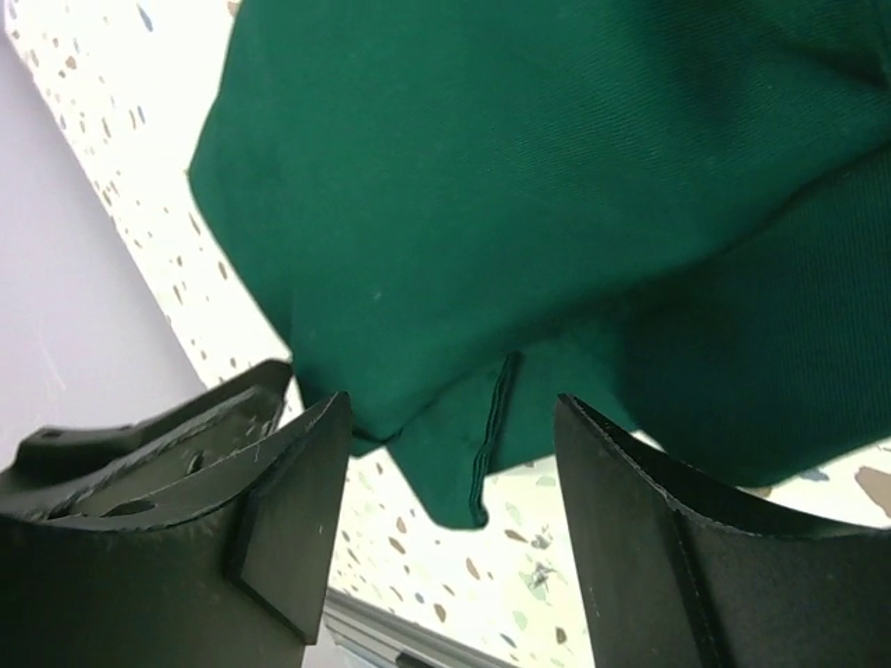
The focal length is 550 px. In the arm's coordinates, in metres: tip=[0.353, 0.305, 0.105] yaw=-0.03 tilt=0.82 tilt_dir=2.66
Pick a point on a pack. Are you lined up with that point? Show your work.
Pack: pixel (475, 461)
Where the gripper would land if it went straight down: (556, 340)
Gap right in the image ≈ -0.021 m
Gap up in the image ≈ -0.058 m
Image right, in the arm's axes = (cos(yaw), sin(yaw)) = (cos(-0.03), sin(-0.03)) = (1.000, -0.030)
Image up, in the arm's axes = (-sin(yaw), cos(yaw)) = (0.030, 1.000)
Move = gap right · image right + gap up · image up = -0.021 · (1.000, -0.030) + (-0.058) · (0.030, 1.000) = (-0.023, -0.057) m
Target = tip + move = (0.353, 0.305) + (-0.023, -0.057) = (0.330, 0.248) m
Length of the move = √((-0.023)² + (-0.057)²) = 0.061 m
Lined up (within 0.02 m)? 0.061 ≥ 0.02, so no
